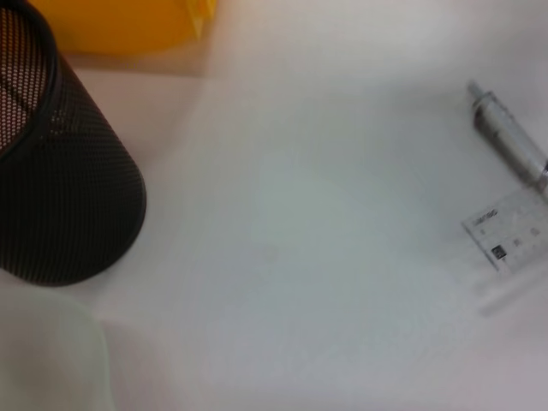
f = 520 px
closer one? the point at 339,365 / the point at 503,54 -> The point at 339,365
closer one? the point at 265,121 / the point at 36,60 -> The point at 36,60
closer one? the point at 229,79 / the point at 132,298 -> The point at 132,298
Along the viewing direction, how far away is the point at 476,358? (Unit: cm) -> Approx. 22.1 centimetres
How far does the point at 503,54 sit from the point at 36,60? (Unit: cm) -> Approx. 22.6 centimetres
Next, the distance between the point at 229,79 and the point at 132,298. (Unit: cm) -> Approx. 12.8 centimetres
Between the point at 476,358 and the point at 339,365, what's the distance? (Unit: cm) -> Approx. 5.7 centimetres
